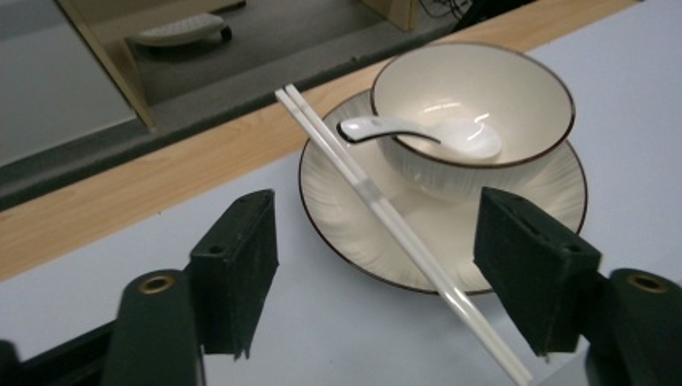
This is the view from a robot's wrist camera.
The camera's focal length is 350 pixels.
the spot at (353,98) depth value	27 centimetres
the spot at (634,222) depth value	22 centimetres
the spot at (306,336) depth value	20 centimetres
the spot at (34,110) depth value	106 centimetres
the spot at (121,192) depth value	30 centimetres
the spot at (222,114) depth value	129 centimetres
